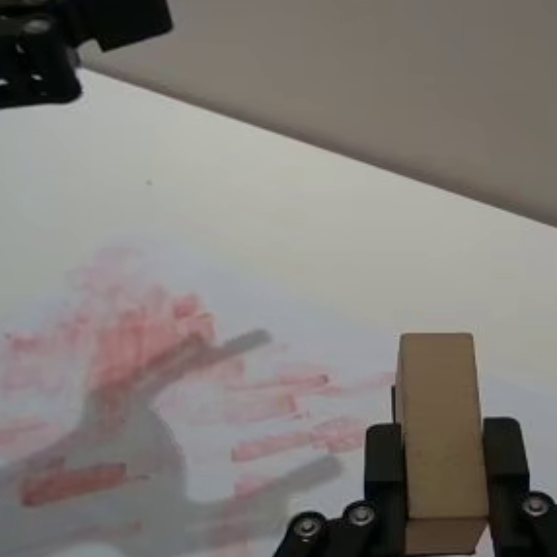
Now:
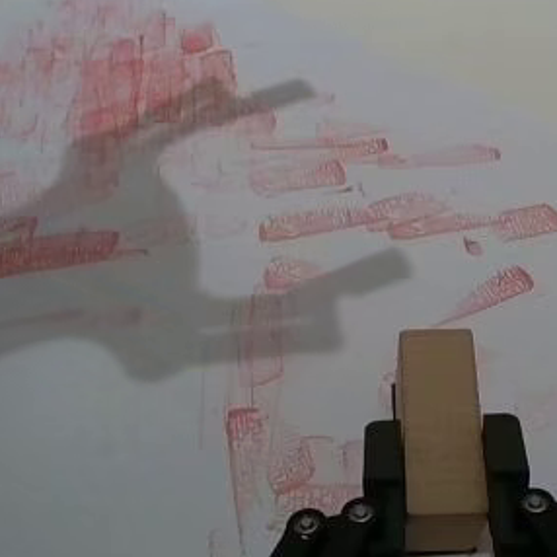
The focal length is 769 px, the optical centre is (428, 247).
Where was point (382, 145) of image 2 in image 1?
[324, 379]
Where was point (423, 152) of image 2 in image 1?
[354, 382]
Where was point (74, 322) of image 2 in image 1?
[93, 534]
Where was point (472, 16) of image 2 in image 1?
[392, 272]
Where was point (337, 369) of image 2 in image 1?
hidden
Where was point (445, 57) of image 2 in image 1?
[371, 306]
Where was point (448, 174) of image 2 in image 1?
[373, 397]
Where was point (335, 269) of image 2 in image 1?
[288, 478]
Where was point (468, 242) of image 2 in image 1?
hidden
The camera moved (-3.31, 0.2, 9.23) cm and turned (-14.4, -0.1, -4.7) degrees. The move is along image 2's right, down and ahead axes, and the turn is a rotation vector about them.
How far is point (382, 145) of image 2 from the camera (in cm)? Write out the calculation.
Same point in image 1: (324, 379)
Lens distortion: small
Corrected for the turn = (324, 379) rotated by (14.4, 0.1, 4.7) degrees = (324, 176)
Parallax in x = 324 - 382 = -58 px
Pixels from centre = 324 - 428 = -104 px
Depth = (focal length * move right - pixels from centre * move ahead) / parallax = (769 * (-3.31) - (-104) * 9.23) / (-58) = (-2545.39 - (-959.92)) / (-58) = -1585.47 / (-58) = 27.3 cm
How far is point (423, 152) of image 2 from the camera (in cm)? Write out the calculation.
Same point in image 1: (354, 382)
Lens distortion: small
Corrected for the turn = (354, 382) rotated by (14.4, 0.1, 4.7) degrees = (353, 181)
Parallax in x = 353 - 423 = -70 px
Pixels from centre = 353 - 428 = -75 px
Depth = (focal length * move right - pixels from centre * move ahead) / parallax = (769 * (-3.31) - (-75) * 9.23) / (-70) = (-2545.39 - (-692.25)) / (-70) = -1853.14 / (-70) = 26.5 cm
